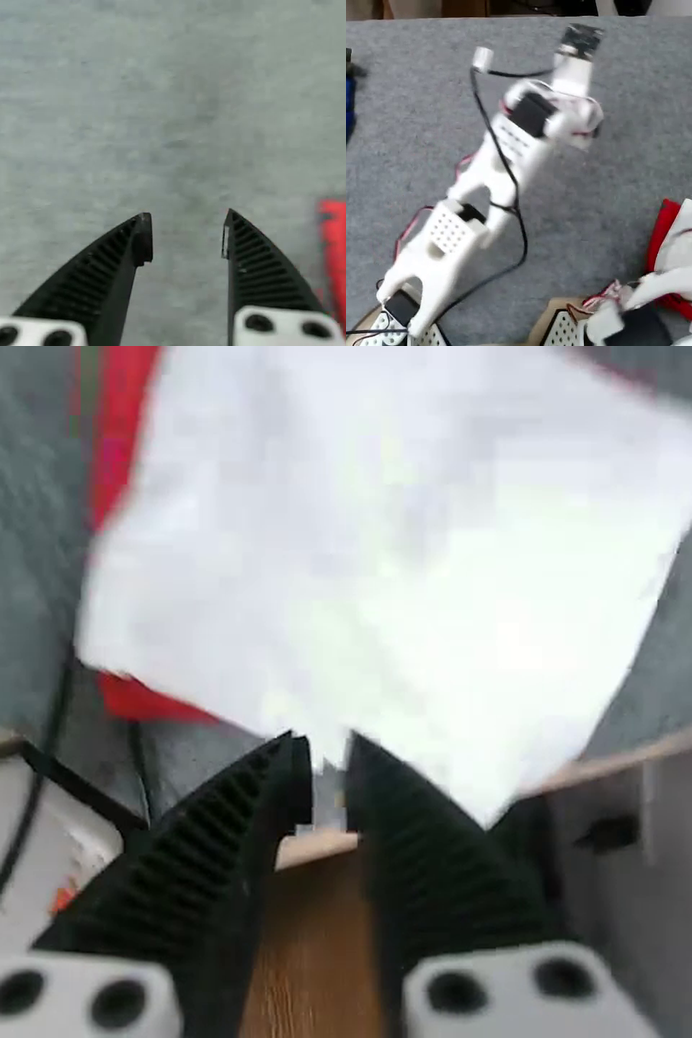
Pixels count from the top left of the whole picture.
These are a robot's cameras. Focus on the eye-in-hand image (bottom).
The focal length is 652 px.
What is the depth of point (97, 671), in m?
0.249
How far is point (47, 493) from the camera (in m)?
0.226
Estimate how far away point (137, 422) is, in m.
0.207
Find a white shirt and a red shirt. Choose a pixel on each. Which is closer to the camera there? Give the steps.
White shirt: pixel (407, 564), depth ≈ 23.4 cm
Red shirt: pixel (114, 404), depth ≈ 20.6 cm
Depths: 20.6 < 23.4
Closer to the camera: red shirt
